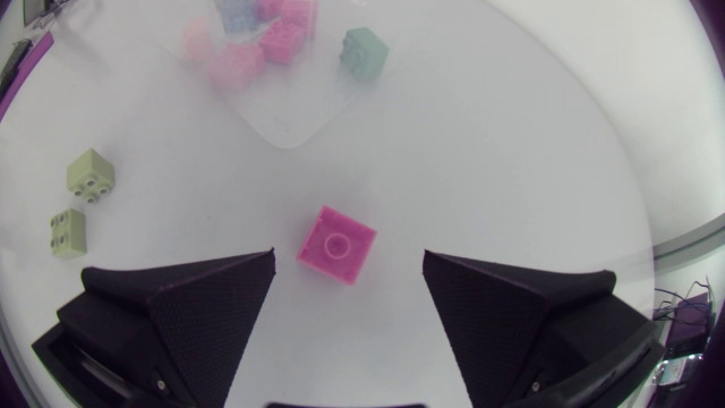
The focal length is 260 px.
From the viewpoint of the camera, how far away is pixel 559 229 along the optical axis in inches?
7.30

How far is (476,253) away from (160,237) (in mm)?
210

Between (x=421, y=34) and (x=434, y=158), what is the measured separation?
6.34 inches

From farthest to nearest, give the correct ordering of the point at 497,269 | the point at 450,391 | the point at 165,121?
the point at 165,121 → the point at 450,391 → the point at 497,269

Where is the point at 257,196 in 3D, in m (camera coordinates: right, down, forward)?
(-0.057, 0.003, 0.149)

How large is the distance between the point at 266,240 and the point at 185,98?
133 mm

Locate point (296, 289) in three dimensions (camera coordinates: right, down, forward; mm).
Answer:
(-31, 55, 135)

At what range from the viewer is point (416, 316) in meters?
0.140

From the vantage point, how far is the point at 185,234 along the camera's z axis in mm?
132

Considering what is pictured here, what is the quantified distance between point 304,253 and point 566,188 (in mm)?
270

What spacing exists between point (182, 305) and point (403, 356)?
0.132 m

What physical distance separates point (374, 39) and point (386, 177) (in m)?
0.105

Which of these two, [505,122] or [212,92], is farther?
[505,122]

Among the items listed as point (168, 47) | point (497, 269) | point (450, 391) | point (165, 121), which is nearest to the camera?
point (497, 269)

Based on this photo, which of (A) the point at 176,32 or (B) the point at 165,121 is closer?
(B) the point at 165,121

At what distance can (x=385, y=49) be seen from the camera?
0.168 metres

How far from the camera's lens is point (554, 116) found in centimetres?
24.8

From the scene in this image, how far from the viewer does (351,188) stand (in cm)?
16.2

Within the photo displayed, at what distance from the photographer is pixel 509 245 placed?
169 millimetres

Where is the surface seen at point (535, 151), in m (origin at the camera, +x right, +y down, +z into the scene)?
(0.185, -0.040, 0.212)

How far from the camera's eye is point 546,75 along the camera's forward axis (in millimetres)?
287

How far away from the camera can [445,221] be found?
16.5 cm

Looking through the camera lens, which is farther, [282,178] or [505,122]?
[505,122]
